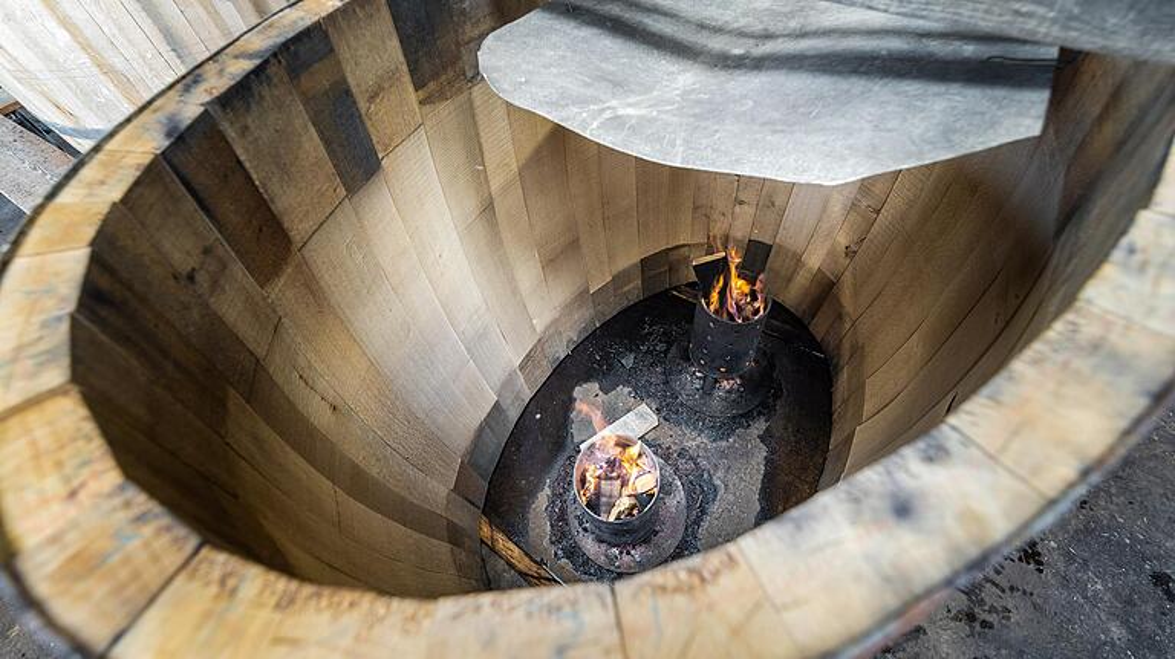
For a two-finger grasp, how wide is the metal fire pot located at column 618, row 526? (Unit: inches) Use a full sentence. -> To fit around the metal fire pot located at column 618, row 526, the fingers should spread 8.8 in.
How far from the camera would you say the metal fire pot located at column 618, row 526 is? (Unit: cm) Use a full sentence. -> From the lens, the metal fire pot located at column 618, row 526 is about 191.3 cm away.
